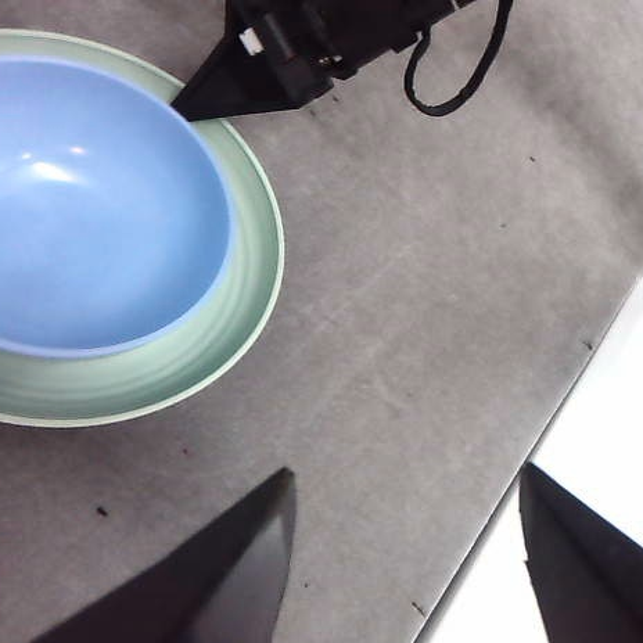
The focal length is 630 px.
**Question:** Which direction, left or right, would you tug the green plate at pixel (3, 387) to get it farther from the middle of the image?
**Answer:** Left.

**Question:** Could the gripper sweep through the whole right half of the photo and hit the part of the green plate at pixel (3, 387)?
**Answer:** No.

